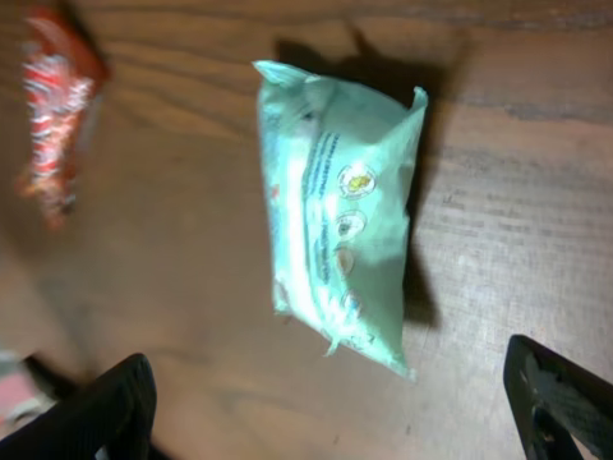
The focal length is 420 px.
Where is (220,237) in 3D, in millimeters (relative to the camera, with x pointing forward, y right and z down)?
(252, -52, 4)

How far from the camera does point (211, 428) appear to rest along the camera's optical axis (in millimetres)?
374

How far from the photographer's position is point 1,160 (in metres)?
0.399

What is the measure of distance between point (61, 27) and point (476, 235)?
25.0 cm

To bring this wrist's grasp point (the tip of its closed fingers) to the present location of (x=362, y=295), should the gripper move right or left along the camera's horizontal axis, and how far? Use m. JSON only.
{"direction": "right", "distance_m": 0.019}

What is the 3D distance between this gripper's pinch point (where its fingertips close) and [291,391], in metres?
0.195

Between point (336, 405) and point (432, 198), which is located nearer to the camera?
point (432, 198)

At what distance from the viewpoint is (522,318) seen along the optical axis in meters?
0.161

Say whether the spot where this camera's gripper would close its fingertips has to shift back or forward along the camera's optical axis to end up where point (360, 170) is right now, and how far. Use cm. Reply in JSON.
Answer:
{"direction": "forward", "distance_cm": 4.2}

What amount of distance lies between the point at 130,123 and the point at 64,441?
0.227 m

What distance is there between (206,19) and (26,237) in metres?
0.373

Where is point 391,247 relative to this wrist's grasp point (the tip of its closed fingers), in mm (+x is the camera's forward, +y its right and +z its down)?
(68, 31, -28)

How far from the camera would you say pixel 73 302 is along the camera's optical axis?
0.447 meters

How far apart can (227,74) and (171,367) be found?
0.898 ft

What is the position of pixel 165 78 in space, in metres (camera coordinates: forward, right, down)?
(0.223, -0.075, -0.081)

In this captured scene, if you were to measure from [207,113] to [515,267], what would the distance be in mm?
162

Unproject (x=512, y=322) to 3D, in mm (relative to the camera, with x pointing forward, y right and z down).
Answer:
(164, 83, 37)

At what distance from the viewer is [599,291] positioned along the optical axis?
0.141 metres

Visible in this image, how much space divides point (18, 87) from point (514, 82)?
35.3 cm

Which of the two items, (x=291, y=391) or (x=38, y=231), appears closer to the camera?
(x=291, y=391)

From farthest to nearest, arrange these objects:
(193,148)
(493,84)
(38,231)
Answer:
(38,231), (193,148), (493,84)

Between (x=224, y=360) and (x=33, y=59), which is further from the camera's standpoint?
(x=224, y=360)

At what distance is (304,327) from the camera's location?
0.791ft

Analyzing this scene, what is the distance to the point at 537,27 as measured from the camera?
12.1 cm

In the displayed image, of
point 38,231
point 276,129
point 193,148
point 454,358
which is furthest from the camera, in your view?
point 38,231

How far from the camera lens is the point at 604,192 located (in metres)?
0.128

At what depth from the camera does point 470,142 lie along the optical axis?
0.146 meters
